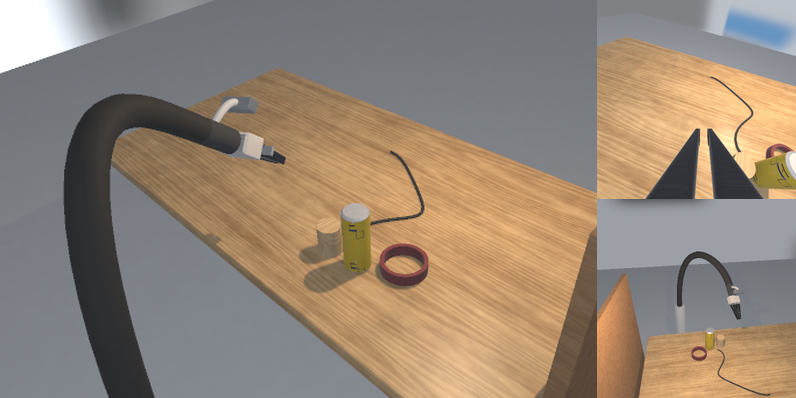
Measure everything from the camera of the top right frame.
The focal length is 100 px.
Operator question: is the can at (786, 172) to the gripper's left in this view? (Y/N)

N

How big is the sideways gap from the hand to the cylinder at (745, 163), and which way?

right by 9.2 centimeters

How far forward until the jaws are level with the can at (786, 172)?

about 2.6 centimeters

How far in front of the tool tip does the cylinder at (745, 163) sit along the gripper's axis, ignoring sideways offset?

about 7.4 centimeters

